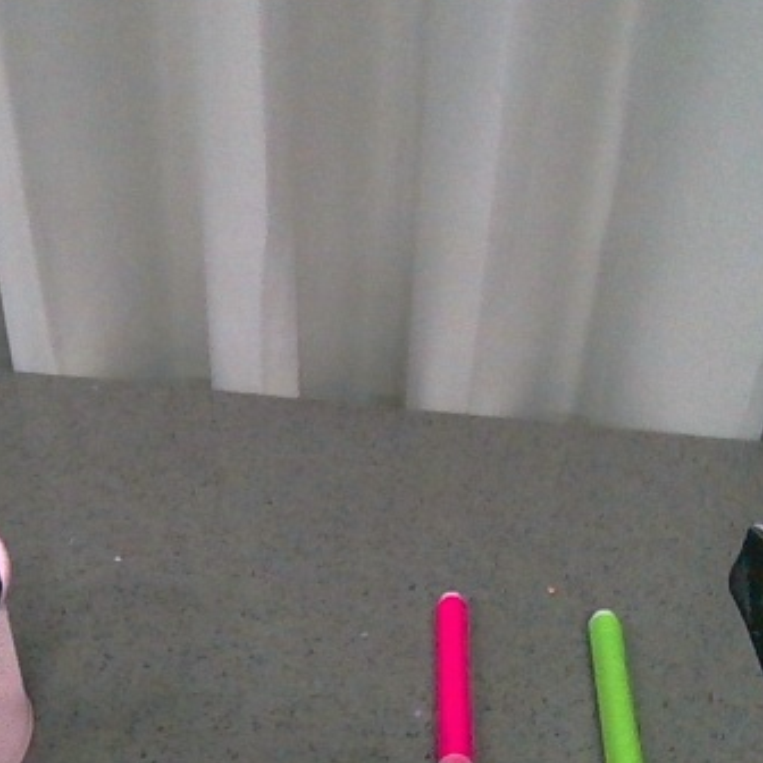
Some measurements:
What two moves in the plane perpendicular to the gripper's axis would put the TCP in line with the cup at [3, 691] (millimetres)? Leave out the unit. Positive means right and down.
(-125, 251)

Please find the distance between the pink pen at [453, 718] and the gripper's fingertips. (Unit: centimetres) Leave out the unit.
34.5

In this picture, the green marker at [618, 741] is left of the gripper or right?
right

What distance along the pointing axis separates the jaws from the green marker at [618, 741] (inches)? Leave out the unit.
6.9

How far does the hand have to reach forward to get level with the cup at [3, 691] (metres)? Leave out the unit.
0.180

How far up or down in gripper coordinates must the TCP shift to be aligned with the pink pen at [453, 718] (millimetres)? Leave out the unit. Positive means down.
280

